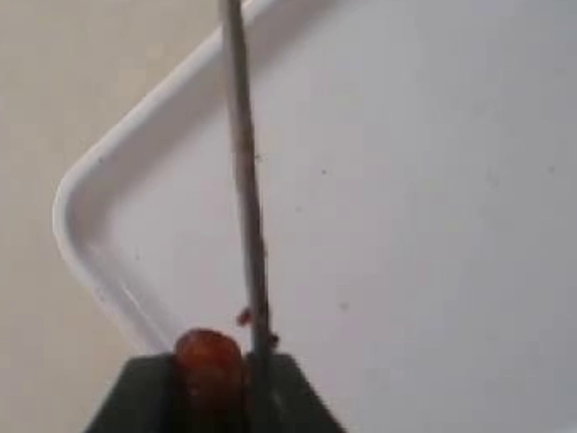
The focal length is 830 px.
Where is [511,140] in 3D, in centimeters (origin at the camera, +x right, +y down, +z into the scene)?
(6.8, -2.4, 26.6)

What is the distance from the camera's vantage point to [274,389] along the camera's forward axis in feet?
0.337

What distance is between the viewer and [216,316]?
0.318 metres

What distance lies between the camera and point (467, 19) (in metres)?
0.259

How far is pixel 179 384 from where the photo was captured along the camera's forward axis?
10.8 centimetres

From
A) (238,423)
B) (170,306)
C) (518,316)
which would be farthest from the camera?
(170,306)

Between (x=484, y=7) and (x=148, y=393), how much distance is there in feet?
0.628

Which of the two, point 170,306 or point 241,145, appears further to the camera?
point 170,306

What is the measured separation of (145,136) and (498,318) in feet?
0.445

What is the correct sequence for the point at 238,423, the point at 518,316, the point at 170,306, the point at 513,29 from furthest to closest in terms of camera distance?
the point at 170,306
the point at 518,316
the point at 513,29
the point at 238,423

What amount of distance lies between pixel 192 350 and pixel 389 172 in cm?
18.0

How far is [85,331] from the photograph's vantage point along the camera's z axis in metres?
0.339

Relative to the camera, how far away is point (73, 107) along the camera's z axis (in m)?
0.309

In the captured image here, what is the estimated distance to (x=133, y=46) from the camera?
29.4 cm

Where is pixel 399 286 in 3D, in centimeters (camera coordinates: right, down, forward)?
(3.8, 2.4, 29.2)

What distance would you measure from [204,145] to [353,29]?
0.067 m

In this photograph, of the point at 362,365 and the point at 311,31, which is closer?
the point at 311,31

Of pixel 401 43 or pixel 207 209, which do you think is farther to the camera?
pixel 207 209

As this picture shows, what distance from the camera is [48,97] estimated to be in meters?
0.311

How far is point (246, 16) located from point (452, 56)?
6.7cm

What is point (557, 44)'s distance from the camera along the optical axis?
25.5cm

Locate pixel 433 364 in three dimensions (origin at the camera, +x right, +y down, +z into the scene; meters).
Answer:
(0.049, 0.051, 0.297)

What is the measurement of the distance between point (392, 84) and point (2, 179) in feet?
0.531
